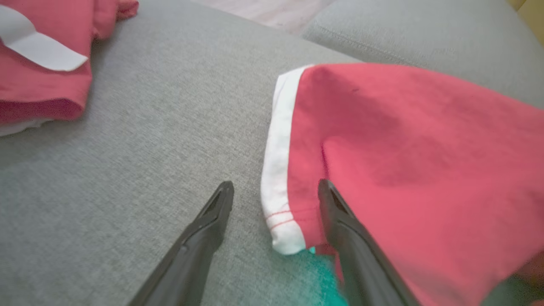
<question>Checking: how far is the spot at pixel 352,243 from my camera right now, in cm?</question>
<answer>I'd estimate 7.1 centimetres.</answer>
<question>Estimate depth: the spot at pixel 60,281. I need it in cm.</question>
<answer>Around 8.7 centimetres.</answer>
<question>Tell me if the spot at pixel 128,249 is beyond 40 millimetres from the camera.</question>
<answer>Yes.</answer>
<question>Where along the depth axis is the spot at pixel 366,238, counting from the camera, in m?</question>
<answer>About 0.072 metres from the camera.</answer>
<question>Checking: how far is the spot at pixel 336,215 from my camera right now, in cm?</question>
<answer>It's about 8.3 centimetres away.</answer>
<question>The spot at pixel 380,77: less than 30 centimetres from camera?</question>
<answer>Yes.</answer>
